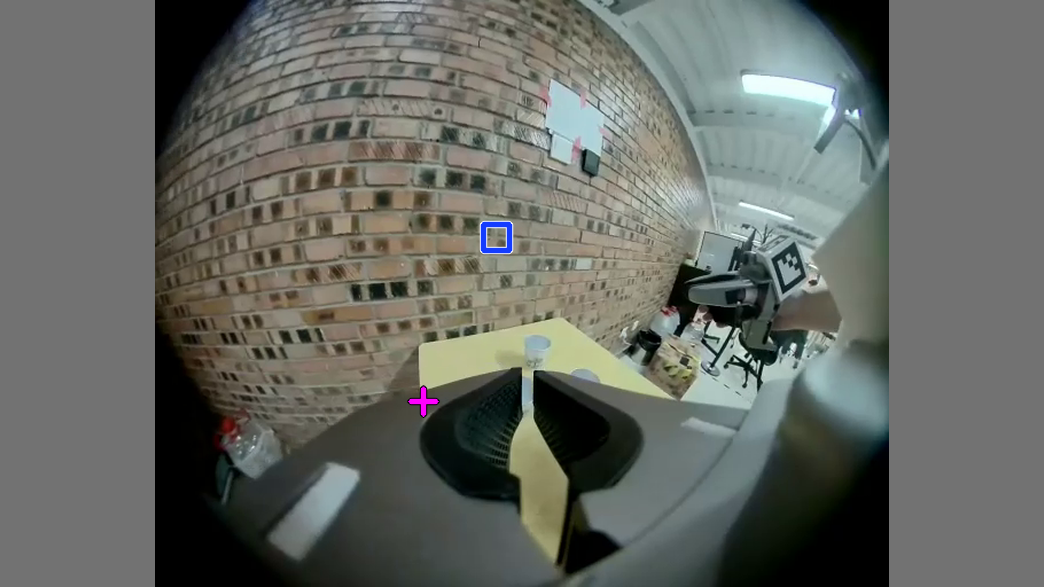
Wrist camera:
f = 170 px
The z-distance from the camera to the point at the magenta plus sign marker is 4.9 cm.
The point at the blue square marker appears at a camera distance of 51.8 cm.
